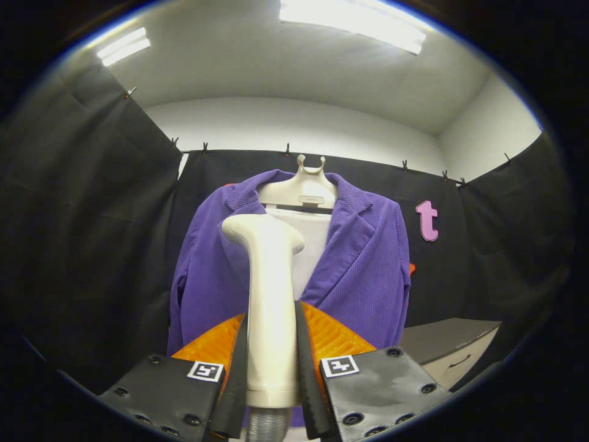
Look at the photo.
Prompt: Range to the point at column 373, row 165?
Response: About 1.242 metres.

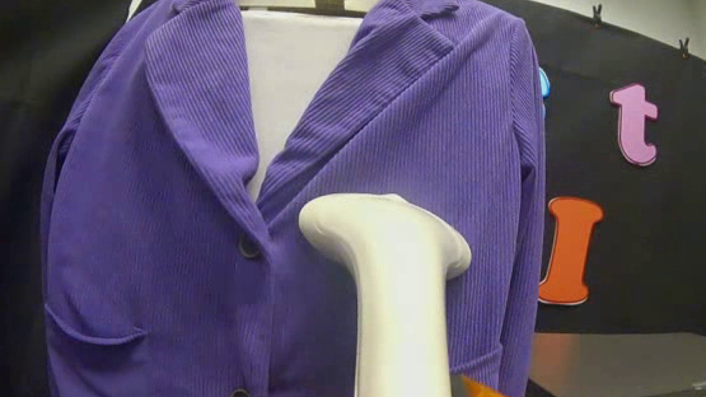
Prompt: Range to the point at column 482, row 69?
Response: About 0.340 metres.

